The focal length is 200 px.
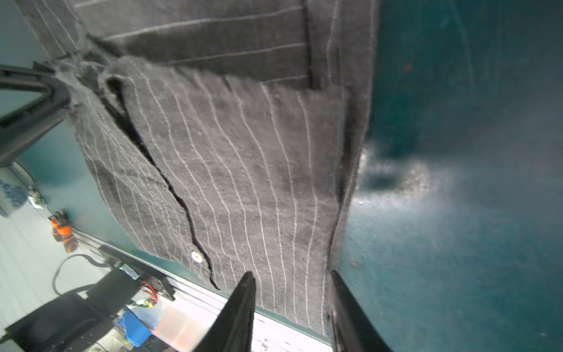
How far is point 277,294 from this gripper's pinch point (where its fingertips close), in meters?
0.109

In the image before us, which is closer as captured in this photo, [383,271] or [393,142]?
[393,142]

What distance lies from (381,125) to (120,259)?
1.587ft

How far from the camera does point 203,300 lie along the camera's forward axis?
1.064ft

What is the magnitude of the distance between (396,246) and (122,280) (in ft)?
1.478

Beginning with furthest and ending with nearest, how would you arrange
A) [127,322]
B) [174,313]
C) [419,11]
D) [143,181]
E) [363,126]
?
[127,322], [174,313], [143,181], [363,126], [419,11]

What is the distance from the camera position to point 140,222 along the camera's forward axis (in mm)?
218

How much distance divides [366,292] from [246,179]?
4.89 inches

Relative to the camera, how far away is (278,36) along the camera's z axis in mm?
79

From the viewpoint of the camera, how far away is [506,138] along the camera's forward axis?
77mm

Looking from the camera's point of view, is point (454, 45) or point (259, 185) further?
point (259, 185)

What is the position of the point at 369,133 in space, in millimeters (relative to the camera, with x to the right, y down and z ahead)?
(41, -17, 97)

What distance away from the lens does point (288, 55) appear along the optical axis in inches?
3.22

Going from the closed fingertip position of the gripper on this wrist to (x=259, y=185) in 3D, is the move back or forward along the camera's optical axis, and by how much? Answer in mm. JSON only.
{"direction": "forward", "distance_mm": 26}

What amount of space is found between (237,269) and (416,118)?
182 millimetres

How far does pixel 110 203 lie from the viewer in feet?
0.717

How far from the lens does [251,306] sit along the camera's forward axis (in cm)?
7.6

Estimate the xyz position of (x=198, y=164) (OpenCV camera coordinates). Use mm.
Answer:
(-53, -4, 120)

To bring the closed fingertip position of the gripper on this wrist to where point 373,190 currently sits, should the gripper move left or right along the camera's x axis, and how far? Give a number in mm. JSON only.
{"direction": "right", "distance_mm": 50}

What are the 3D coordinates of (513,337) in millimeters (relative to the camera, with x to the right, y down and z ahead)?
(138, 94, 119)

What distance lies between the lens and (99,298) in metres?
0.325

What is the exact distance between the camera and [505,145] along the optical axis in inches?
3.07

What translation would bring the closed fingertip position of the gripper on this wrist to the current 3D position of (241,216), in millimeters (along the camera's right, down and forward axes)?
(-30, -20, 48)

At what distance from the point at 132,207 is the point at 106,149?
0.229 ft

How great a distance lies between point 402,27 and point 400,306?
0.166 meters

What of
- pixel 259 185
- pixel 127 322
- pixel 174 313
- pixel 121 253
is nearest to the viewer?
pixel 259 185

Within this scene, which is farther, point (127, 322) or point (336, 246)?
point (127, 322)
